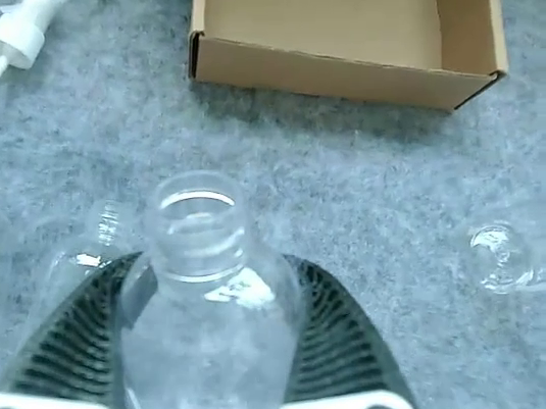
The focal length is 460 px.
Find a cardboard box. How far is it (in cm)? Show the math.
Pixel: (321, 75)
Opposite edges: (191, 21), (502, 21)
Size in pixels = 502 - 191 = 311 px
True size ≈ 15.7 cm
Depth = focal length * true size / size in pixels = 460 * 15.7 / 311 = 23.2 cm
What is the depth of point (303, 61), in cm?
21.9
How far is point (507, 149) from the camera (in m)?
0.26
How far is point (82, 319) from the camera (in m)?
0.10
